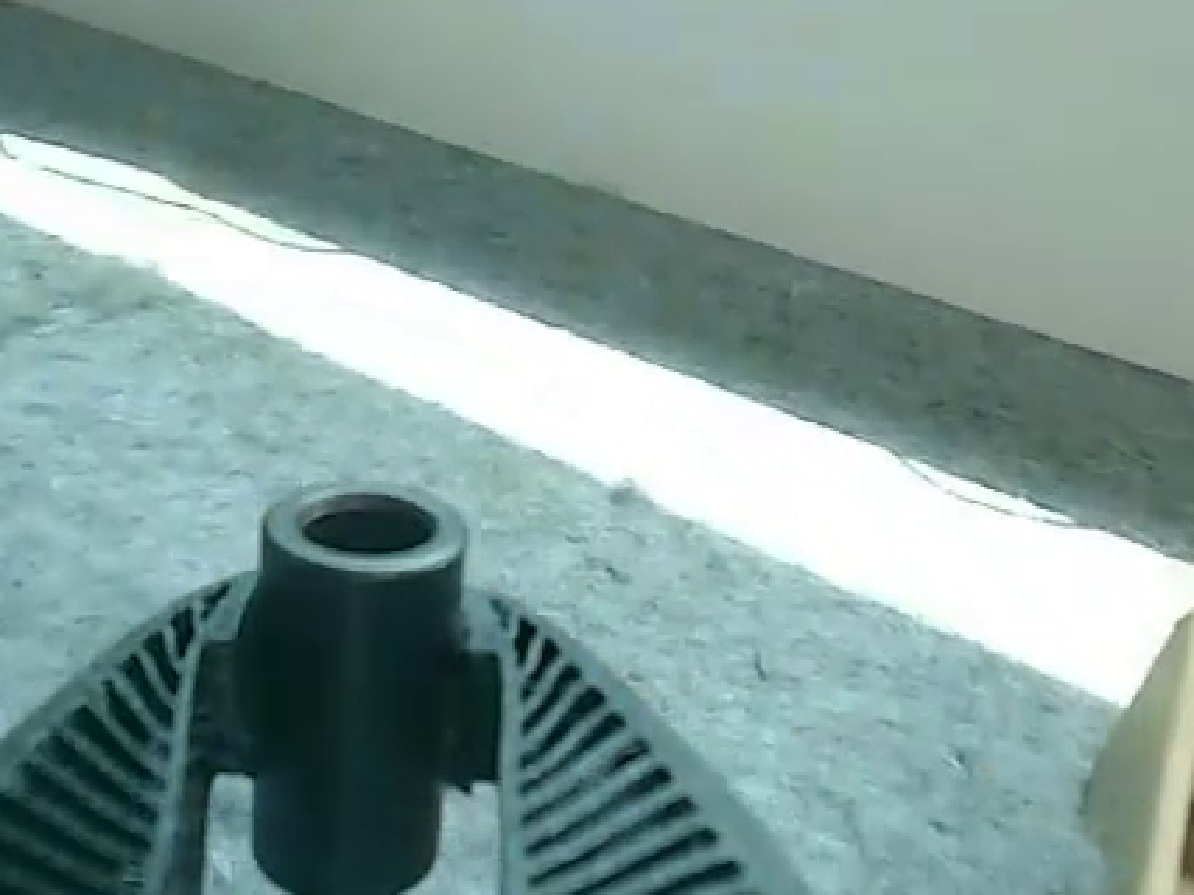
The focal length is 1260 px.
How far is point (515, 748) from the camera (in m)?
0.100
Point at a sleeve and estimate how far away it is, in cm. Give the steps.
Position in the image: (359, 709)
Opposite edges: (232, 693), (459, 698)
Span in pixels = sqrt((459 - 232)**2 + (698 - 693)**2) = 227 px
Physical span ~ 2.1 cm
Distance = focal length * physical span / span in pixels = 1260 * 2.1 / 227 = 11.7 cm
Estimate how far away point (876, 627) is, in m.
0.315
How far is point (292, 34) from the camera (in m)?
0.555
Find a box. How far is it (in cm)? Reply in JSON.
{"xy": [1147, 876], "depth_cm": 19.8}
